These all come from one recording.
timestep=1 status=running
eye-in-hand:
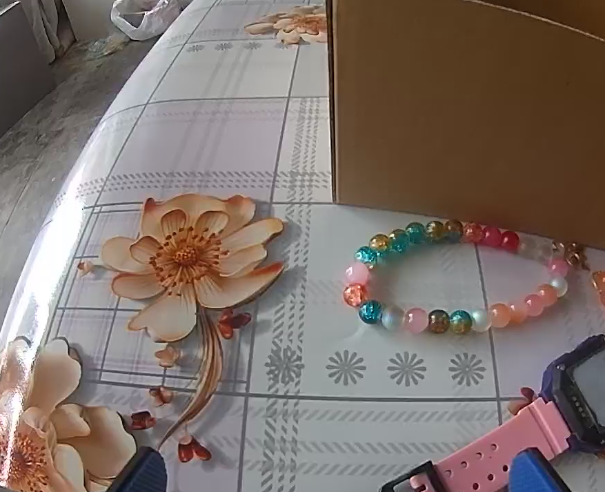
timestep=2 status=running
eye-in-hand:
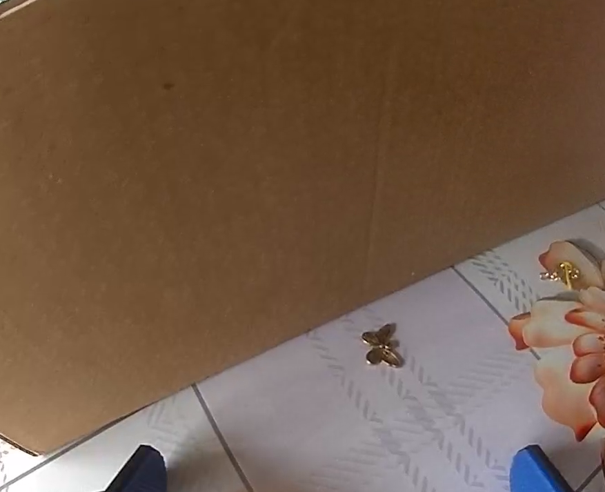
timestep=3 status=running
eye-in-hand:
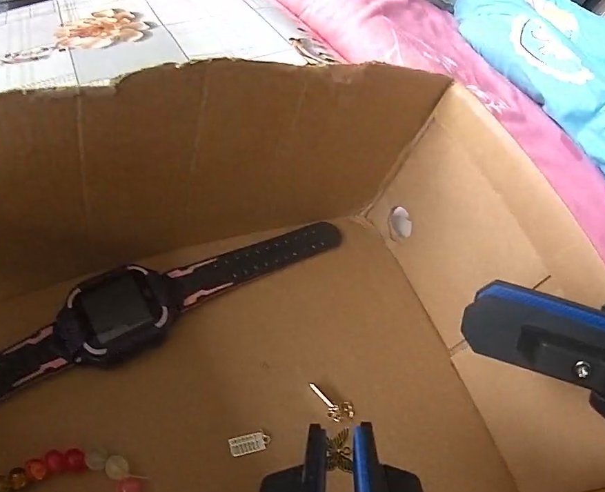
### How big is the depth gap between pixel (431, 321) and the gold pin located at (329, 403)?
5.1 cm

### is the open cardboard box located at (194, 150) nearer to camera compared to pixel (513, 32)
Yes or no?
yes

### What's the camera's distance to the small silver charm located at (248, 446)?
16.6 cm

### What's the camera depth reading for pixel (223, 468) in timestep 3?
15.7 cm

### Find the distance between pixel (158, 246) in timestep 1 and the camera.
19.8 cm

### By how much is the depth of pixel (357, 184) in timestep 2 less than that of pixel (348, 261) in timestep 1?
9.3 cm

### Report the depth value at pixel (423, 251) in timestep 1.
19.0 cm

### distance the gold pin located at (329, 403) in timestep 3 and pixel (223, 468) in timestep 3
6.0 cm

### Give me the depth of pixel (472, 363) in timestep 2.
12.1 cm

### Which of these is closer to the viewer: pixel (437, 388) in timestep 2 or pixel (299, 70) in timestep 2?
pixel (299, 70) in timestep 2

